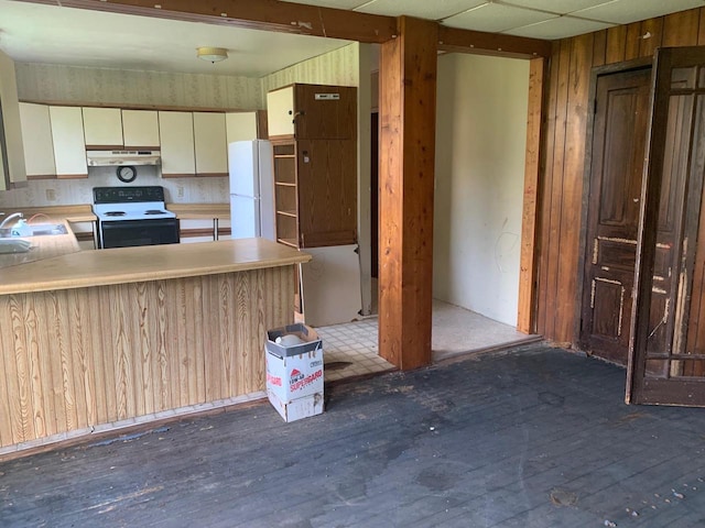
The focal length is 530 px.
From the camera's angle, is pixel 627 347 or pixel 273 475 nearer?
pixel 273 475

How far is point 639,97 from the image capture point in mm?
3492

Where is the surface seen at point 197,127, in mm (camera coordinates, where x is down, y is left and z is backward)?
(-1509, 1703, -5855)

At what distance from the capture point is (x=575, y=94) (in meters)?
3.91

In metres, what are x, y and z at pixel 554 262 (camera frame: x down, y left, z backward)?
(-0.01, -1.59, -4.20)

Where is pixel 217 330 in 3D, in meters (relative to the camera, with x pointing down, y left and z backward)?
(0.39, 0.80, -3.15)

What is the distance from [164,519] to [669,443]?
248 cm

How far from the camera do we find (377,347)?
411 cm

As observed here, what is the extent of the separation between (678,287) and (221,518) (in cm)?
295

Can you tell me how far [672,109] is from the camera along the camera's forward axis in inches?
128

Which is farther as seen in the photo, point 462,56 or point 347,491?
point 462,56

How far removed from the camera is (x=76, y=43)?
4.43 meters

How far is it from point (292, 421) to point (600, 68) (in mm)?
3131

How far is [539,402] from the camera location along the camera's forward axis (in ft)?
10.6

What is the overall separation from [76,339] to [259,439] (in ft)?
3.58

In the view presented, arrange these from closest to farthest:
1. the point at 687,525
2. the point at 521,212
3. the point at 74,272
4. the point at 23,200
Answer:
1. the point at 687,525
2. the point at 74,272
3. the point at 521,212
4. the point at 23,200

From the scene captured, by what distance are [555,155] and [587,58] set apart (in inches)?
27.9

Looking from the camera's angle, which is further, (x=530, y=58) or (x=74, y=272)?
(x=530, y=58)

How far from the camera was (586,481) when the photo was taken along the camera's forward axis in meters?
2.44

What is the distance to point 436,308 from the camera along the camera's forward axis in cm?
530

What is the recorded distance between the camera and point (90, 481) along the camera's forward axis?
2.45m

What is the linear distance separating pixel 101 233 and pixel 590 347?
15.1 feet

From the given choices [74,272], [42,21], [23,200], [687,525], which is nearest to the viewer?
[687,525]
